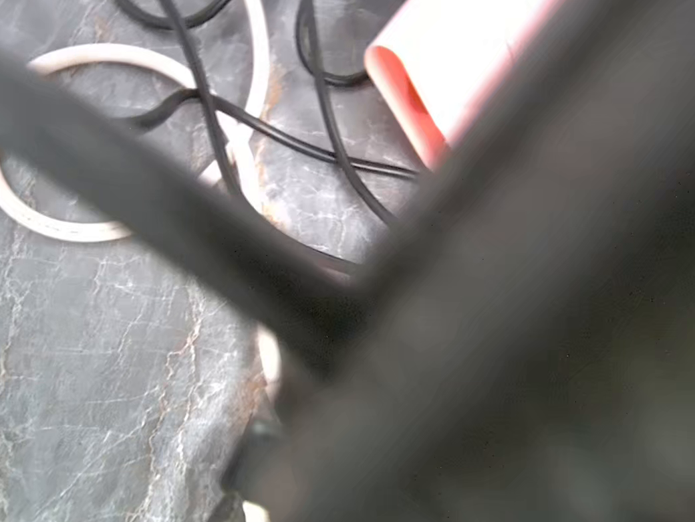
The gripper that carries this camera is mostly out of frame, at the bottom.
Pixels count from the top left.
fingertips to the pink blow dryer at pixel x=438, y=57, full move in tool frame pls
Right by 4.6 cm, up by 7.1 cm and forward by 14.2 cm.
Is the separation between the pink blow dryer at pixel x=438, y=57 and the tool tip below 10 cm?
No.
